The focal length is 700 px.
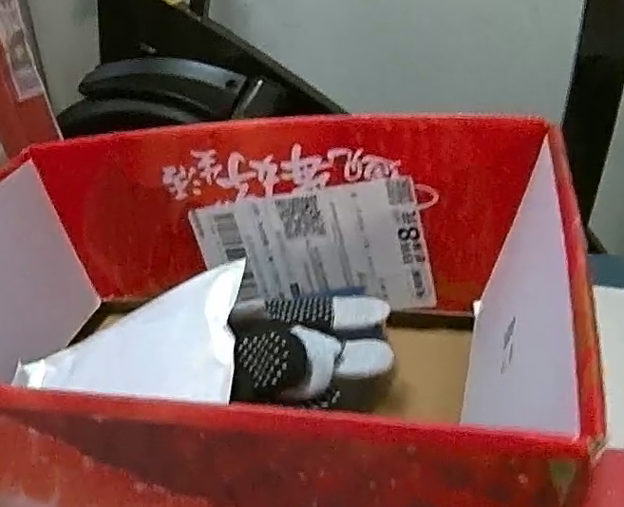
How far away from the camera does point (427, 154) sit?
35.5cm

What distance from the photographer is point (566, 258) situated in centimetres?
22.7

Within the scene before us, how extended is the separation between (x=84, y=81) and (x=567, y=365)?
0.862 meters

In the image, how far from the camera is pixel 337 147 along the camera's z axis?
0.366 metres

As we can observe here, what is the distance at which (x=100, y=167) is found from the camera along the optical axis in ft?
1.337

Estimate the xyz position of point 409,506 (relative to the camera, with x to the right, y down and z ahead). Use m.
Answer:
(0.025, 0.061, 0.165)

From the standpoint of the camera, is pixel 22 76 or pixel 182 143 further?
pixel 22 76

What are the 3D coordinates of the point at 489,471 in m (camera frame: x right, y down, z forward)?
(0.041, 0.047, 0.152)

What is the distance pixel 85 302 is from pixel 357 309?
0.209 m

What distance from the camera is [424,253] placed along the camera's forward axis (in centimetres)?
37.8

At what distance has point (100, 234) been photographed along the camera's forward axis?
430 millimetres

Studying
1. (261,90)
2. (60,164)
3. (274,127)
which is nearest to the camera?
(274,127)

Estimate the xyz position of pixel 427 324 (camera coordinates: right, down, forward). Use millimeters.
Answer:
(66, 39, 402)

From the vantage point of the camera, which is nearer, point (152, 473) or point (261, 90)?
point (152, 473)

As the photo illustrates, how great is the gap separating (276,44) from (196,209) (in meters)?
0.794

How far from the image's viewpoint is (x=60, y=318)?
0.416 metres

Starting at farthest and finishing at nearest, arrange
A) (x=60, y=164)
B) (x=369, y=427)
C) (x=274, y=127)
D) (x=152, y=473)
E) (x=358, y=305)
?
(x=60, y=164) → (x=274, y=127) → (x=358, y=305) → (x=152, y=473) → (x=369, y=427)

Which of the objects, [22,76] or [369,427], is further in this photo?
[22,76]

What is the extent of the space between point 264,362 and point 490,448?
0.379ft

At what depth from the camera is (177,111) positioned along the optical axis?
898mm

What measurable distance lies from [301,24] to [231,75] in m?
0.284

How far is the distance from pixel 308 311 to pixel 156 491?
5.30 inches

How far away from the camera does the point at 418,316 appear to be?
0.398 m
